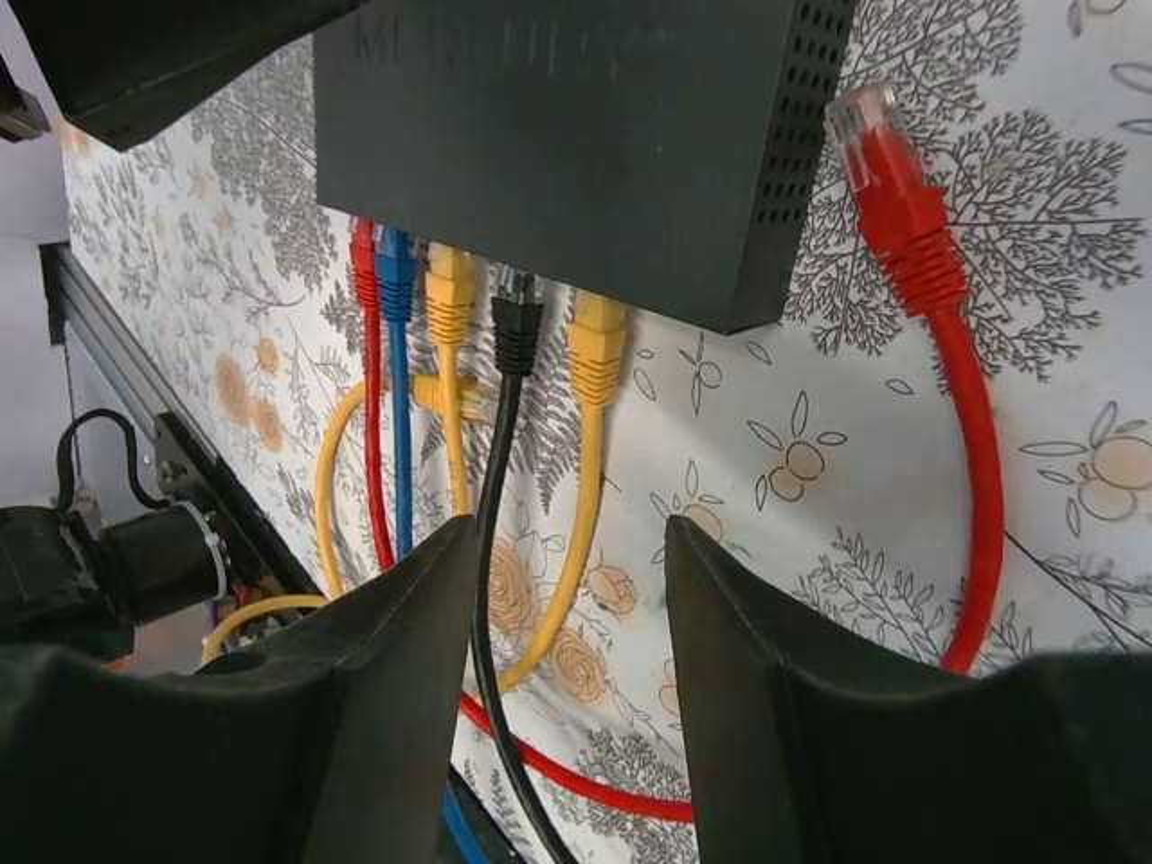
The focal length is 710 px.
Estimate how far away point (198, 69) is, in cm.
15.7
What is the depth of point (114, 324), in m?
0.497
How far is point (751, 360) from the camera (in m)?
0.170
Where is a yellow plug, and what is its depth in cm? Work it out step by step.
Location: (598, 337)
Endpoints: (572, 346), (621, 353)
Size in pixels = √((621 − 572)² + (353 − 346)²) = 49 px
Real size ≈ 1.3 cm
Depth = focal length × real size / size in pixels = 710 × 1.3 / 49 = 18.8 cm
